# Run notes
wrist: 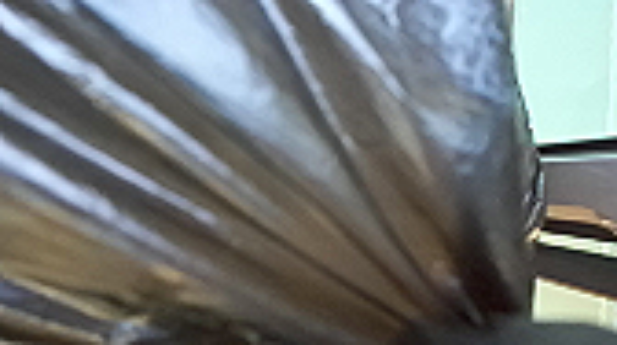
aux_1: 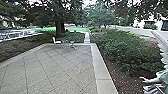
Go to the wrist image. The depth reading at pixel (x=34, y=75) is 8.1 centimetres.
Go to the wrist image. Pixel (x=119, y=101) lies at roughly 8.8 centimetres from the camera.
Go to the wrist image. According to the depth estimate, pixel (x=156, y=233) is 9.4 centimetres from the camera.
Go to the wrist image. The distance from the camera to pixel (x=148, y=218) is 9.3 centimetres.
